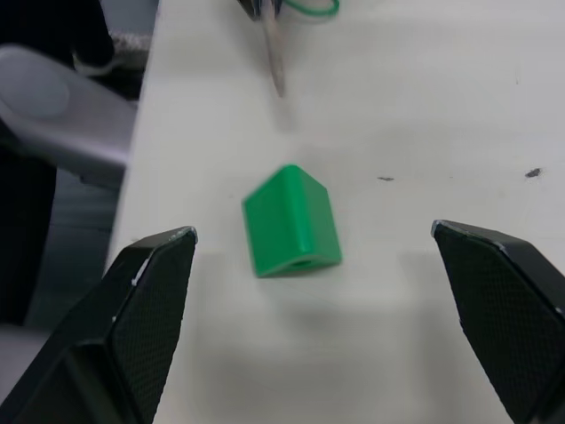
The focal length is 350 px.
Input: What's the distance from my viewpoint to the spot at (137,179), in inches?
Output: Approximately 5.3 inches.
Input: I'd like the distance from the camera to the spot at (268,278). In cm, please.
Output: Looks like 12.1 centimeters.
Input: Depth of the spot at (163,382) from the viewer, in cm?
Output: 7.7 centimeters or so.
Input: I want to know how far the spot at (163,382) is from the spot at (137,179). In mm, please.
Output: That's roughly 82 millimeters.
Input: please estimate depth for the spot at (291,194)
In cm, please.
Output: That's 10.7 centimeters.
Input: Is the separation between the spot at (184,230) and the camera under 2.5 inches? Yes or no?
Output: no
